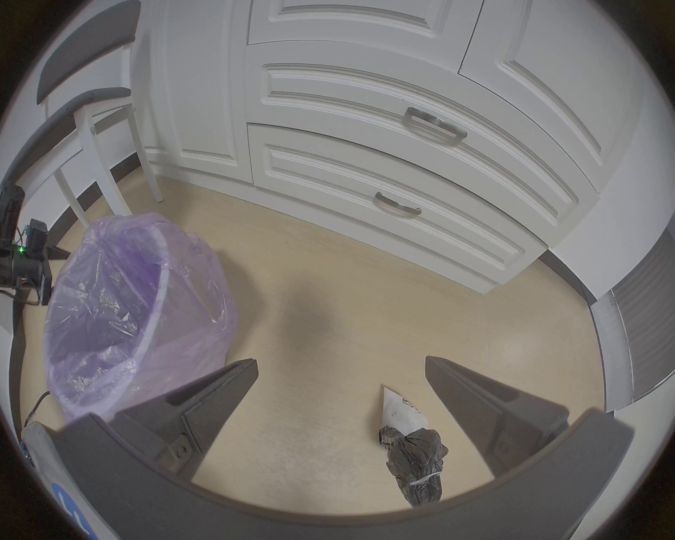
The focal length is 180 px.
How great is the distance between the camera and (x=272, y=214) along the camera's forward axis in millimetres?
539

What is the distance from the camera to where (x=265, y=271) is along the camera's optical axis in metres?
0.425

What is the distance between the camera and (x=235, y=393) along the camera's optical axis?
0.217ft

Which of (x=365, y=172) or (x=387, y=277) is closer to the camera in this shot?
(x=365, y=172)

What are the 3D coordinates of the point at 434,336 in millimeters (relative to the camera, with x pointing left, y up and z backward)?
(-238, -161, -401)

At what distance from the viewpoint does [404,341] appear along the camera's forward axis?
1.254 ft

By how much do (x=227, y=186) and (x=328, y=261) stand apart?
1.424 feet

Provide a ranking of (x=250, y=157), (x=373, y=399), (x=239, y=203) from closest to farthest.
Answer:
(x=373, y=399)
(x=250, y=157)
(x=239, y=203)

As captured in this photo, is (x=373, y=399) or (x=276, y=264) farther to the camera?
(x=276, y=264)

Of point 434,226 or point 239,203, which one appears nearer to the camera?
point 434,226

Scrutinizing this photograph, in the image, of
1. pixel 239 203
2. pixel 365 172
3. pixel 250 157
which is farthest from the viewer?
pixel 239 203

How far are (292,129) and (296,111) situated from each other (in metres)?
0.042

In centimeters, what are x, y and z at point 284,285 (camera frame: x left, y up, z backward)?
(12.4, -3.6, -41.3)

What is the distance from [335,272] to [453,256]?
0.318m

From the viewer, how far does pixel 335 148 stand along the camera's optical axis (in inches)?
13.30

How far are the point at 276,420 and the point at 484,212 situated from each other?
57.8 centimetres

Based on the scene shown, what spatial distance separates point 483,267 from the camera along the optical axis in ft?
1.375

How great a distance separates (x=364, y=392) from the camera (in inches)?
12.18

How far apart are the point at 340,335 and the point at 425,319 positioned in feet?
0.727

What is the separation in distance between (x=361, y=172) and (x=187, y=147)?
1.957 ft

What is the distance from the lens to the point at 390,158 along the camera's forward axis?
0.316 metres

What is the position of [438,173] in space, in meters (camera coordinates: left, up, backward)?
(-0.194, 0.187, -0.298)

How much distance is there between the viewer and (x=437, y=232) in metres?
0.405
